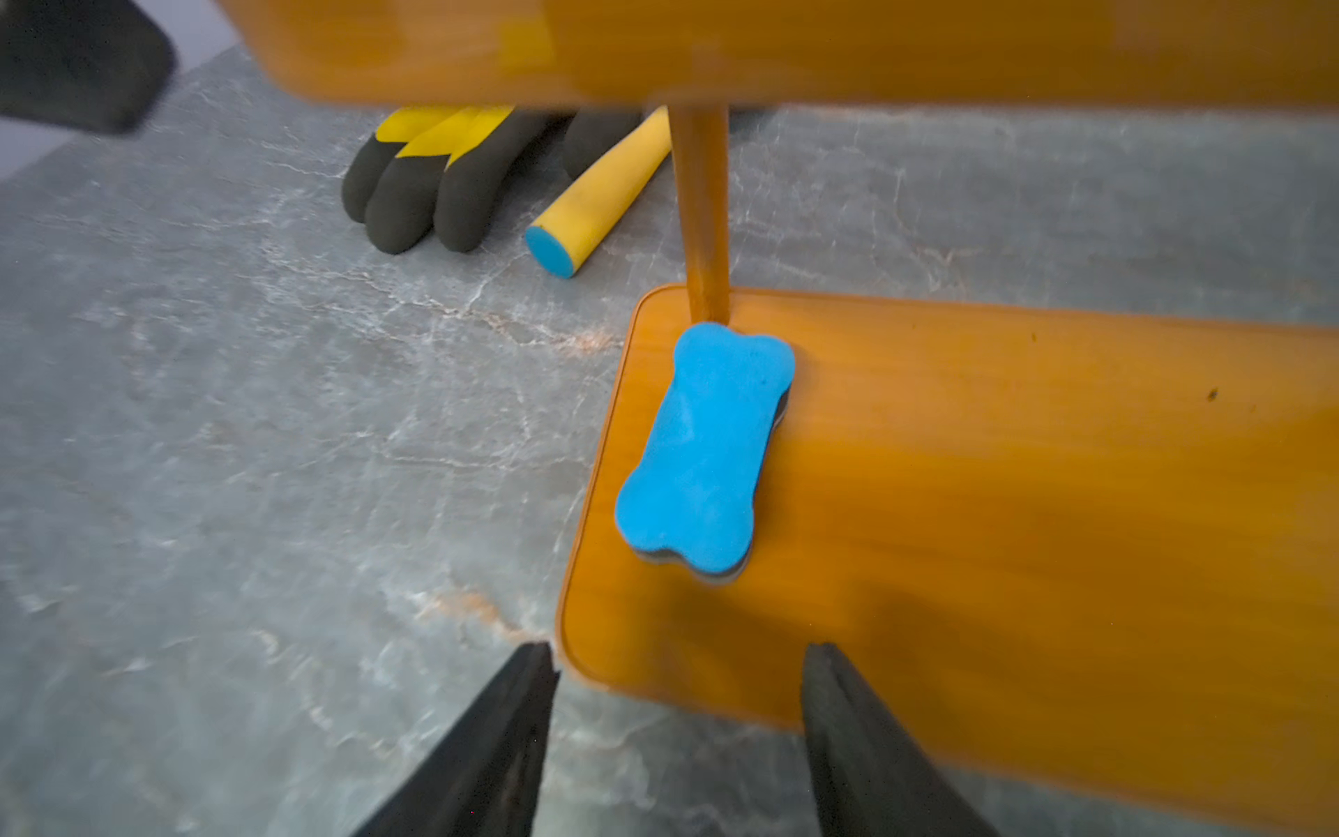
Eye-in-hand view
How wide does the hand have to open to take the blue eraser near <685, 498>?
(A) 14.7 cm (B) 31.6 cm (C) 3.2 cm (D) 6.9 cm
C
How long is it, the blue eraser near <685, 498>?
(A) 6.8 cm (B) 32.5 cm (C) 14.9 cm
A
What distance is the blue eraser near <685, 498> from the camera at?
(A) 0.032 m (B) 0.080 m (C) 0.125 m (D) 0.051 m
C
